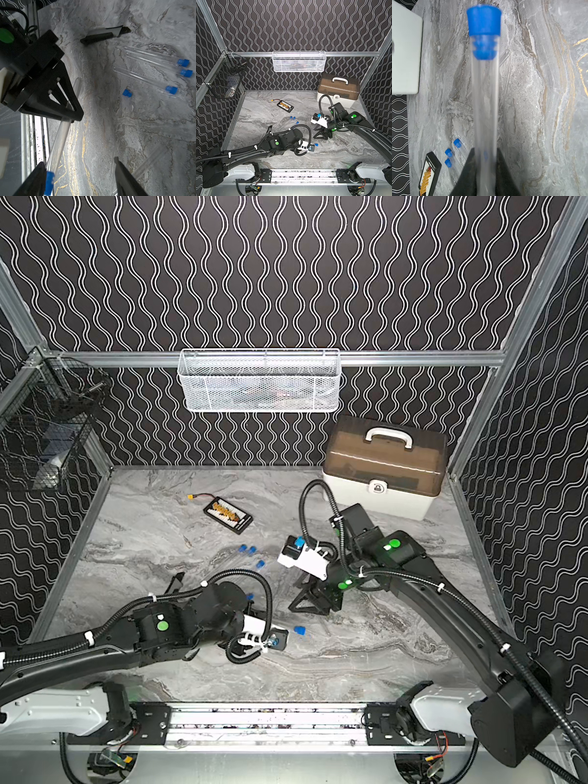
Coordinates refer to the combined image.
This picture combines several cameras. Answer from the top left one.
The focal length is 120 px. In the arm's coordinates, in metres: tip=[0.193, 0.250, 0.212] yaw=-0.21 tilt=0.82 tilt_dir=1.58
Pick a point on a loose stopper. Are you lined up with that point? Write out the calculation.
Loose stopper: at (126, 92)
Spot straight below the gripper: (101, 154)
Error right in the image ≈ 0.070 m
Error up in the image ≈ 0.136 m
Image right, in the arm's axes = (cos(yaw), sin(yaw)) = (cos(-0.21), sin(-0.21)) = (0.978, -0.208)
Image up, in the arm's axes = (-sin(yaw), cos(yaw)) = (0.208, 0.978)
Move = error right × image right + error up × image up = 0.070 × (0.978, -0.208) + 0.136 × (0.208, 0.978) = (0.097, 0.118) m
Goal = tip + move = (0.193, 0.250) + (0.097, 0.118) = (0.290, 0.368) m
Length of the move = √(0.097² + 0.118²) = 0.153 m
Lined up (within 0.02 m)? 0.153 ≥ 0.02, so no
